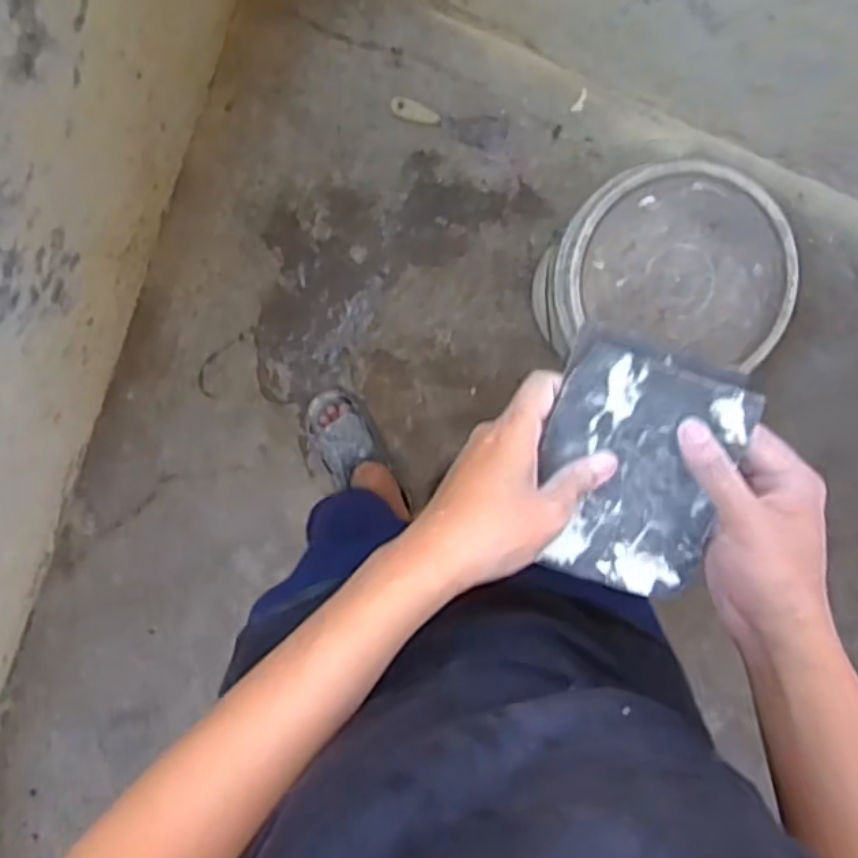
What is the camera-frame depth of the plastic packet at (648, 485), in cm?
47.2
